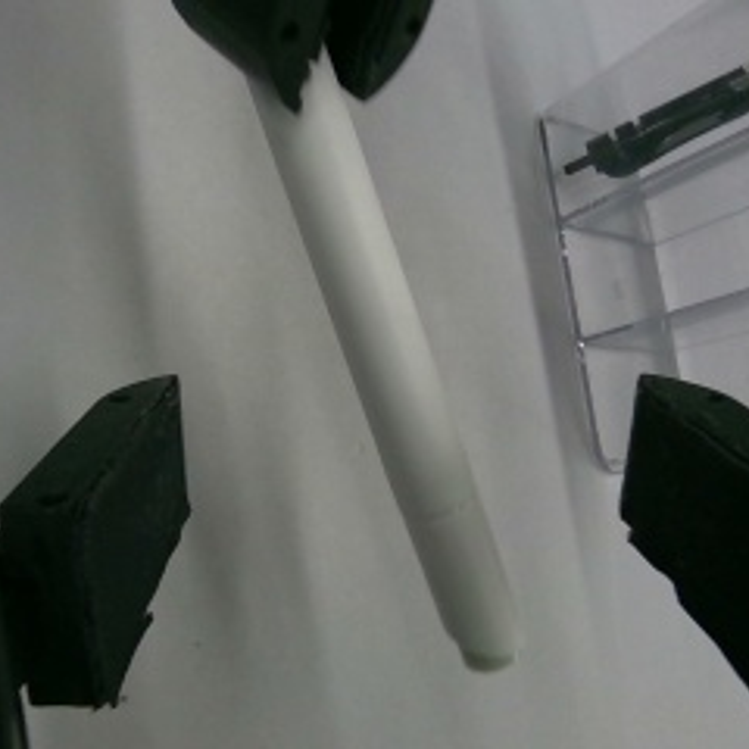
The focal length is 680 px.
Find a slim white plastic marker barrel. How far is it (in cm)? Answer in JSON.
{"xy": [310, 135], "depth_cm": 9.4}
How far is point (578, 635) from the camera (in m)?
0.193
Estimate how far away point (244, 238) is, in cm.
15.8
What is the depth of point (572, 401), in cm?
21.4
